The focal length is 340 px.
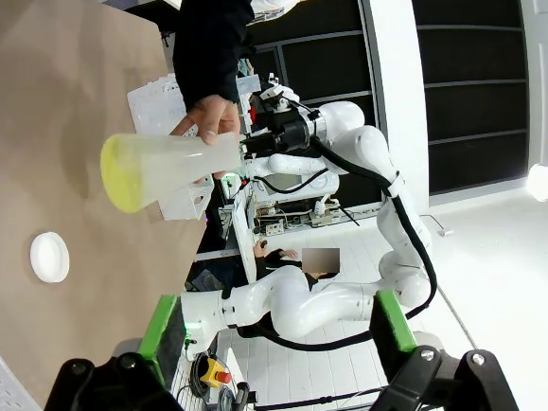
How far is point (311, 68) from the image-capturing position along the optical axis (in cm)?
430.2

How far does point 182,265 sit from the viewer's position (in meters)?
0.724

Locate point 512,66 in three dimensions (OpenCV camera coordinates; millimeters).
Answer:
(3692, -2151, 4084)

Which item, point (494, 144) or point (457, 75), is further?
point (494, 144)

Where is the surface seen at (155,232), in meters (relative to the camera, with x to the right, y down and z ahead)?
(-0.224, 0.051, 0.623)

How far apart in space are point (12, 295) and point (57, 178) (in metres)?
0.156

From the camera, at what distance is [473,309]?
2.970 m

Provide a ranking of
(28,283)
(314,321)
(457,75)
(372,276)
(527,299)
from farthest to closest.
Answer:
(457,75) > (372,276) > (527,299) > (314,321) > (28,283)

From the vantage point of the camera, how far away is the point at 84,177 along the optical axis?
16.14 inches

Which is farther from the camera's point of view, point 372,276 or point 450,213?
point 450,213

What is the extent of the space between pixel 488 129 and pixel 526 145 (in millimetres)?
966

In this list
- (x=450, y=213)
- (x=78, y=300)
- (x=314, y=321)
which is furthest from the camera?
(x=450, y=213)

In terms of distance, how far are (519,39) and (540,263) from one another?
3419 mm

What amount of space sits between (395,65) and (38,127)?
450.2 cm

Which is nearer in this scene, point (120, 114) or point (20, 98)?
point (20, 98)

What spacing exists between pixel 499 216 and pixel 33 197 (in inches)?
206.31

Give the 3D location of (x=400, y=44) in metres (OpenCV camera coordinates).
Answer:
(1.650, -2.106, 3.920)

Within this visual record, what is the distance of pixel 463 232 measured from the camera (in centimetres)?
409.7

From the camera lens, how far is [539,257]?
327.3 cm

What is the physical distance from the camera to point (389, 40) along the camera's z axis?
153.47 inches

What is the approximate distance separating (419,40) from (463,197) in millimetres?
2502

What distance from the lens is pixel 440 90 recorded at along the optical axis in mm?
4254

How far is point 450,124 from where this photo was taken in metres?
4.467
